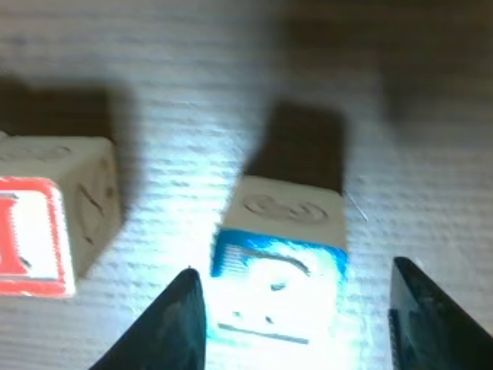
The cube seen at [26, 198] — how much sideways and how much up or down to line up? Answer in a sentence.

Slide 56 millimeters to the left and 16 millimeters up.

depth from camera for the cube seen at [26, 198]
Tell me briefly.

Approximately 102 millimeters.

